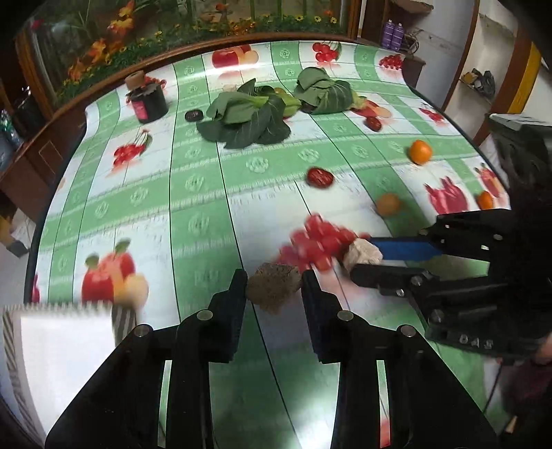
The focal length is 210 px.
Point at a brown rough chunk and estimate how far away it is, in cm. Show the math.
Position in the image: (272, 288)
Edge pixels: (253, 304), (291, 266)
Apparent size = √((291 − 253)² + (304 − 266)²) = 54 px
Physical size ≈ 2.9 cm
Distance = focal length × physical size / apparent size = 210 × 2.9 / 54 = 11.3 cm
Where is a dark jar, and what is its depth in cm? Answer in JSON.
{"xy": [148, 102], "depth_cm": 25.1}
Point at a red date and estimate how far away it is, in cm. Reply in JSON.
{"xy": [319, 177], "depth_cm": 19.3}
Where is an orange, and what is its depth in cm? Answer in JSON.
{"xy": [420, 151], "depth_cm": 21.4}
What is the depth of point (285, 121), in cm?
26.6
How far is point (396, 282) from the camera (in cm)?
10.9
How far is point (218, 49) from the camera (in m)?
0.299
